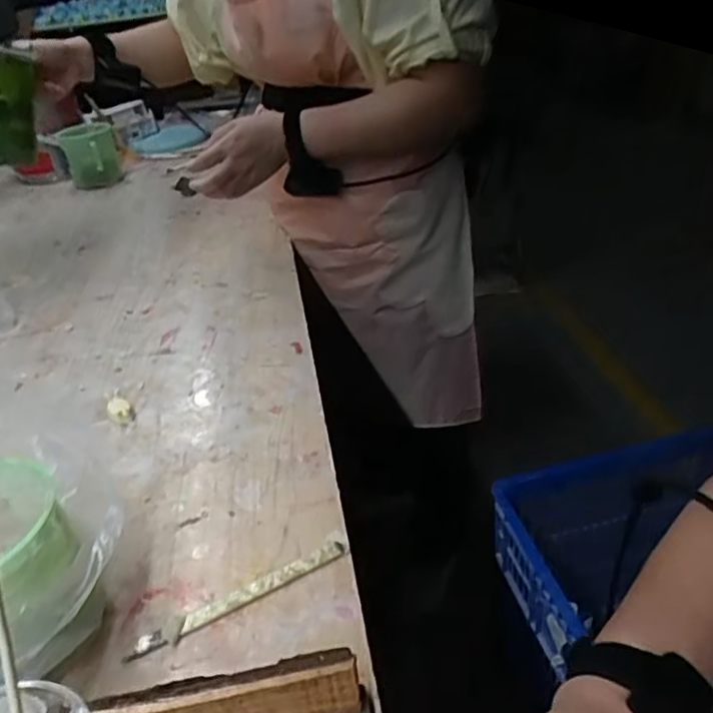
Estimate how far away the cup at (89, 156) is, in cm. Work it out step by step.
Edges: (82, 123), (104, 188)
Real span parallel to the image plane ≈ 12.2 cm
Span in the image = √((104 − 82)² + (188 − 123)²) = 69 px
Focal length ≈ 630 px
Distance from the camera = focal length × real span ÷ span in the image = 630 × 12.2 ÷ 69 = 111.4 cm
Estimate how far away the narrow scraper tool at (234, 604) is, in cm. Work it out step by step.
Edges: (123, 658), (344, 541)
Real span parallel to the image plane ≈ 15.8 cm
Span in the image = √((344 − 123)² + (658 − 541)²) = 250 px
Distance from the camera = focal length × real span ÷ span in the image = 630 × 15.8 ÷ 250 = 39.8 cm
